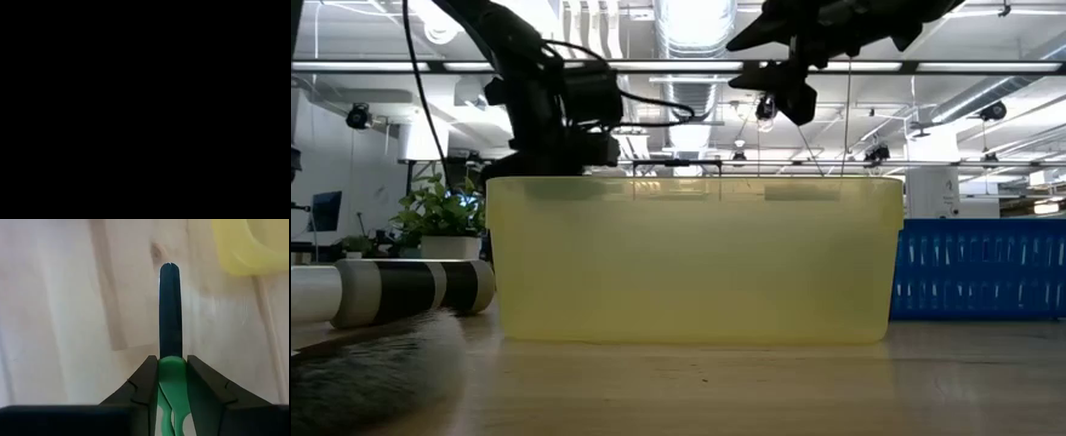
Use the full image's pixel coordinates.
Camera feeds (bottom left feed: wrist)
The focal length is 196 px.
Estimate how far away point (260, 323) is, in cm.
14.7
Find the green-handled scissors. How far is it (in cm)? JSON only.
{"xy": [170, 327], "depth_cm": 9.6}
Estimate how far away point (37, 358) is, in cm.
15.8
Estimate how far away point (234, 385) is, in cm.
7.1
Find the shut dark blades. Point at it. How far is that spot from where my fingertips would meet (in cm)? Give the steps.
Where the fingertips would meet: pixel (172, 363), depth ≈ 11.0 cm
Shut dark blades: pixel (170, 304), depth ≈ 9.6 cm
Ahead = object depth − fingertip depth = 9.6 − 11.0 = -1.4 cm
Right of the fingertips ≈ -0.2 cm
Down from the fingertips ≈ -3.1 cm
Total distance = √(ahead² + right² + down²) = √((-1.4)² + (-0.2)² + (-3.1)²) = 3.4 cm
